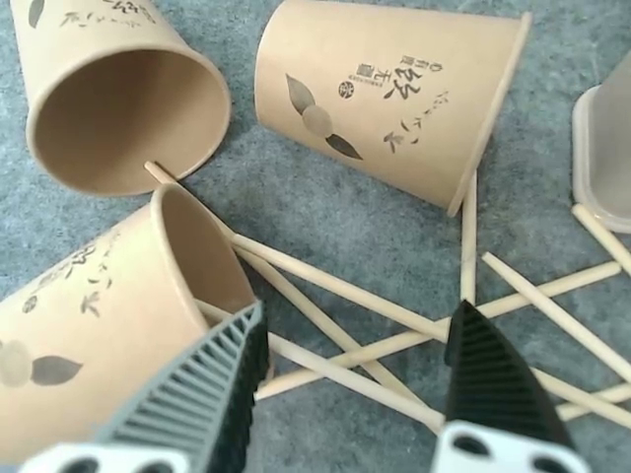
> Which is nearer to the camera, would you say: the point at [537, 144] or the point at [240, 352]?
The point at [240, 352].
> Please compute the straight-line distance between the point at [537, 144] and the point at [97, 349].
18.8 centimetres.
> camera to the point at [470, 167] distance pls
13.8 centimetres.
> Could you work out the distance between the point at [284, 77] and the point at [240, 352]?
10.0 centimetres.
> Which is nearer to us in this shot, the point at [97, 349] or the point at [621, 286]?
The point at [97, 349].
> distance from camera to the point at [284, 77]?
15.8 centimetres.
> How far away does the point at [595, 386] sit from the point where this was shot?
17.0 centimetres.
